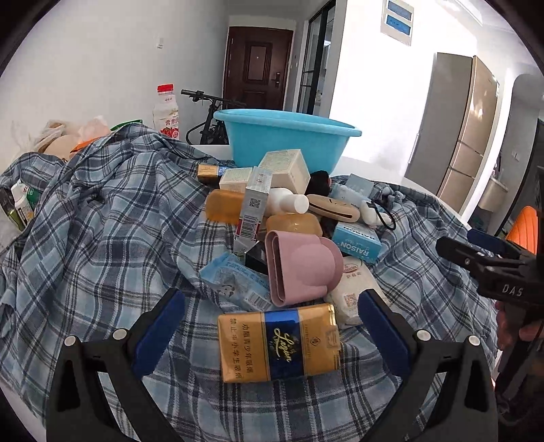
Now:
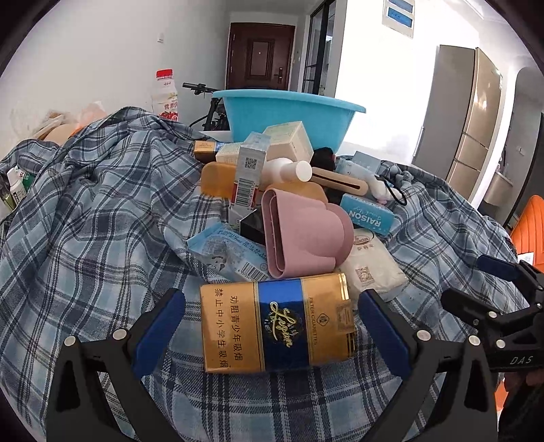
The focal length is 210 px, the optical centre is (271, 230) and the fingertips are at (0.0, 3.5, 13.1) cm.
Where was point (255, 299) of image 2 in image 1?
[262, 326]
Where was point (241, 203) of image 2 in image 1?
[245, 235]
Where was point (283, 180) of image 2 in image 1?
[283, 210]
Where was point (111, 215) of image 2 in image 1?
[124, 243]
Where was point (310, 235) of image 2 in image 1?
[306, 268]
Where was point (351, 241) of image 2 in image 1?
[341, 271]
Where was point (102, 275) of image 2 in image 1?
[121, 300]
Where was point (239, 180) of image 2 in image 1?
[244, 216]
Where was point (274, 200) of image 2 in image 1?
[276, 240]
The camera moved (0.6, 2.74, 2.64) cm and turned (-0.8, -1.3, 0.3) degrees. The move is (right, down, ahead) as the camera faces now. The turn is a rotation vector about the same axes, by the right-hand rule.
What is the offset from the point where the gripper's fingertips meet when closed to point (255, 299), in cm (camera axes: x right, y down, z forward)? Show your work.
Same point in image 1: (262, 326)
Lens distortion: too large to triangulate
Depth by eye ≈ 11.0 cm
Right of the camera ≈ -0.9 cm
Down from the camera ≈ 3.8 cm
Offset = (right, down, depth) - fingertips = (-0.9, 3.8, 11.0) - (0.0, 3.5, 13.1) = (-0.9, 0.3, -2.1) cm
Between the fingers? yes
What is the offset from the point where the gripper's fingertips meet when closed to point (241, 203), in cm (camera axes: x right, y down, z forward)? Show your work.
Same point in image 1: (245, 235)
Lens distortion: small
With the camera's turn undone = (245, 235) rotated by (0.8, 1.3, -0.3) degrees = (250, 232)
Disparity in y = 232 - 203 = 29 px
Pixels from centre = 232 - 230 = 2 px
Depth = (focal length * move down - pixels from centre * move ahead) / disparity = (210 * 2.74 - 2 * 2.64) / 29 = (575.4 - 5.28) / 29 = 570.12 / 29 = 19.7 cm
Right of the camera = (x - centre x) * depth / focal length = (241 - 271) * 19.7 / 210 = -2.8 cm
Down from the camera = (y - centre y) * depth / focal length = (203 - 230) * 19.7 / 210 = -2.5 cm
Offset = (right, down, depth) - fingertips = (-2.8, -2.5, 19.7) - (0.0, 3.5, 13.1) = (-2.8, -6.0, 6.6) cm
Between the fingers? no
